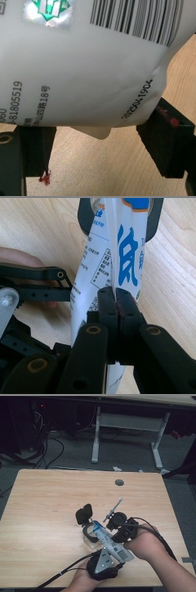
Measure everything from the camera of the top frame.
how far away is the surface at <32, 193> from the camera in this shot
No need to be exact.
Answer:
Depth: 13 cm.
Tell which is farther away: the surface at <69, 140> or the pouch located at <37, 57>.
Answer:
It's the surface at <69, 140>.
I'm checking: the surface at <191, 182> further than 13 cm from the camera?
Answer:
Nope.
I need the actual distance from the pouch located at <37, 57> to the surface at <32, 193>, not the on-screen one. No need to be exact.
Answer:
I'd say 12 cm.
Guess how far the surface at <156, 68> is from the lens. No need to be exact.
Answer:
6 cm, roughly.
